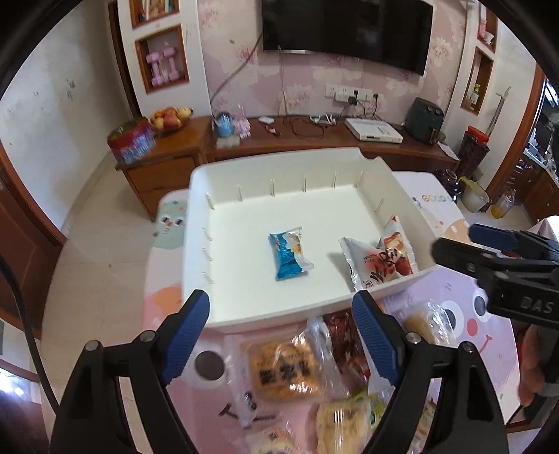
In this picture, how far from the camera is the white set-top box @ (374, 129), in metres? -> 1.121 metres.
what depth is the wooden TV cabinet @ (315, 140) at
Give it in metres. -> 1.084 metres.
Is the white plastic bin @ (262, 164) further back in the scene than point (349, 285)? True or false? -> True.
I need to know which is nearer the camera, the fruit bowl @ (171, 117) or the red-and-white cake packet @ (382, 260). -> The red-and-white cake packet.
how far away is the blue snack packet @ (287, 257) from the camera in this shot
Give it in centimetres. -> 29.7 centimetres.
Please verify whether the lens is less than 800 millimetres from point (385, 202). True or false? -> True.
